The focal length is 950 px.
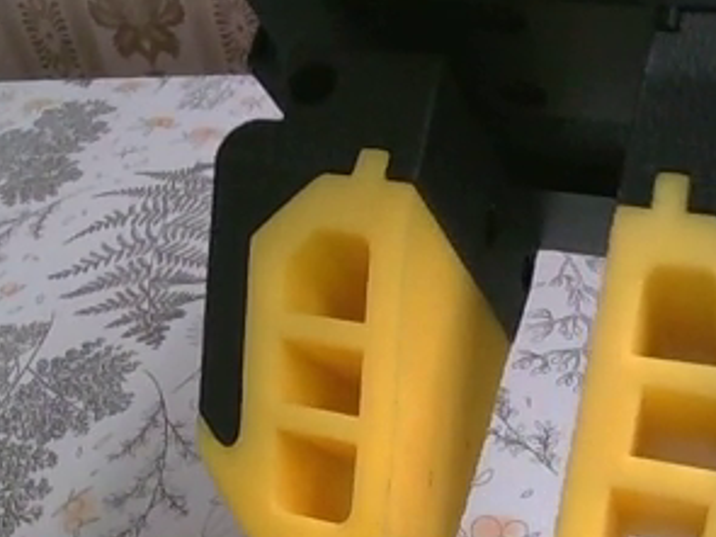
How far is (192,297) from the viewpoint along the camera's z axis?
459mm

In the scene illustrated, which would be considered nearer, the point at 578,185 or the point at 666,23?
the point at 666,23

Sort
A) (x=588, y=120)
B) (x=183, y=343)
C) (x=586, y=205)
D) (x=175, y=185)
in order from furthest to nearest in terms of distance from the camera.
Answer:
(x=175, y=185) → (x=183, y=343) → (x=586, y=205) → (x=588, y=120)

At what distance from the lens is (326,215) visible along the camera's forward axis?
0.112 meters

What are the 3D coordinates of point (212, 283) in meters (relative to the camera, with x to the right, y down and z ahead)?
(-0.017, 0.002, 0.117)

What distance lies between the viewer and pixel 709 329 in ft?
0.328

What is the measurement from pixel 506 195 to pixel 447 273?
0.090ft

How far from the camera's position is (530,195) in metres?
0.147

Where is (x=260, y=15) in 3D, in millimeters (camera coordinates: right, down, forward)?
(-12, -31, 124)

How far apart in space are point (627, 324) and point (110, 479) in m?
0.310

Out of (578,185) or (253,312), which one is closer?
(253,312)

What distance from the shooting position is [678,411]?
9.7 cm

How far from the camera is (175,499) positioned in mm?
359

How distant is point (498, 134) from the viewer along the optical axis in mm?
134

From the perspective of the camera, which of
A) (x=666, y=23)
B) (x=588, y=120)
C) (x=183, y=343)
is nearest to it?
(x=666, y=23)

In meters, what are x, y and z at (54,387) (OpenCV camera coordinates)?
(-0.129, 0.052, 0.421)

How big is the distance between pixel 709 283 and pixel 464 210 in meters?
0.039

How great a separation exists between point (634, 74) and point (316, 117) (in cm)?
3.8

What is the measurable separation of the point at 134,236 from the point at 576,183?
1.294ft

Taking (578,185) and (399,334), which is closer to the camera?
(399,334)

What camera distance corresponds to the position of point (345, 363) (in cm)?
11.3

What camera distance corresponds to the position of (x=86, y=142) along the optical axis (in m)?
0.601

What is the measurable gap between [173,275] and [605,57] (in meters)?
0.386
